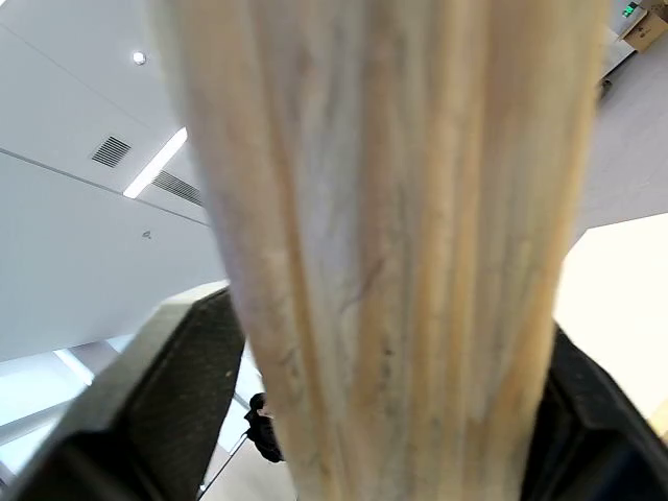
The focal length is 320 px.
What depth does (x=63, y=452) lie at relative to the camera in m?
0.043

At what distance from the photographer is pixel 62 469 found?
43 mm

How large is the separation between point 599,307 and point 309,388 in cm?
61.8

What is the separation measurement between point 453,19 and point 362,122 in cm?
1.5

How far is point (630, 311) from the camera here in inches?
17.83

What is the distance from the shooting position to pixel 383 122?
0.039m

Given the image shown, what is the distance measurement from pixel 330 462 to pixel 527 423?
41mm

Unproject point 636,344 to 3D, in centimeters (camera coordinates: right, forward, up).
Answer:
(37.5, 40.6, -10.2)

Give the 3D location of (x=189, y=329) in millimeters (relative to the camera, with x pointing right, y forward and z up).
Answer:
(-32, 64, -13)

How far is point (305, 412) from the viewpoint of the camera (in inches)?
2.58

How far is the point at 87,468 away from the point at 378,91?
6.4 centimetres

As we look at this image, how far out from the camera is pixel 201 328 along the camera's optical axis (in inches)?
2.67

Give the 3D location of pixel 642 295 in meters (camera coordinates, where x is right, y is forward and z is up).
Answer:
(0.428, 0.454, -0.043)

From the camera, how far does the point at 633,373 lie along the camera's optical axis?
382 millimetres

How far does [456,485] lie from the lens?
2.53 inches

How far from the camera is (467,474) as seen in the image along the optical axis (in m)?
0.063

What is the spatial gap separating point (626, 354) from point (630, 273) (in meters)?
0.168
